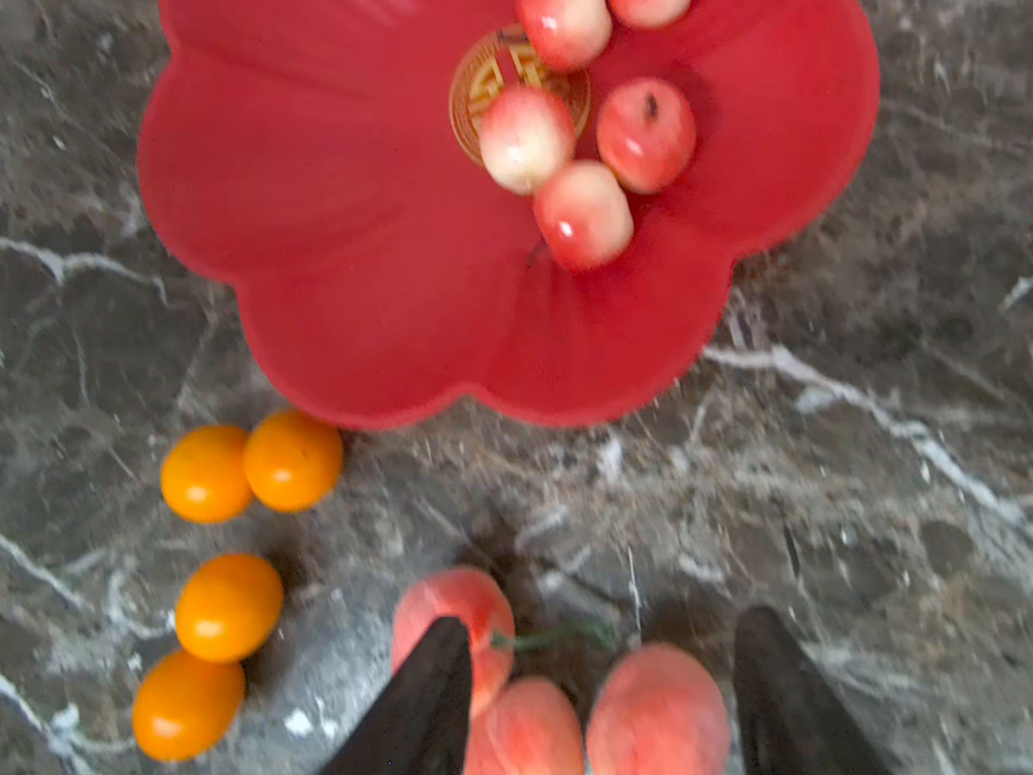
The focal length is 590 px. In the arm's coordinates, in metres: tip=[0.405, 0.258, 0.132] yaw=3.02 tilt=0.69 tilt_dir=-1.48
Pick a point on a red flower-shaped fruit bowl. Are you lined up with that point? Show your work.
Red flower-shaped fruit bowl: pixel (310, 154)
Going straight down, the gripper lands at: (660, 538)
Offset right in the image ≈ -0.139 m
Offset up in the image ≈ 0.136 m
Image right, in the arm's axes = (cos(yaw), sin(yaw)) = (cos(3.02), sin(3.02)) = (-0.993, 0.121)
Image up, in the arm's axes = (-sin(yaw), cos(yaw)) = (-0.121, -0.993)
Move = offset right * image right + offset up * image up = -0.139 * (-0.993, 0.121) + 0.136 * (-0.121, -0.993) = (0.122, -0.152) m
New position = tip + move = (0.405, 0.258) + (0.122, -0.152) = (0.527, 0.106) m
Length of the move = sqrt(0.122^2 + (-0.152)^2) = 0.195 m
Lined up (within 0.02 m)? 0.195 >= 0.02, so no
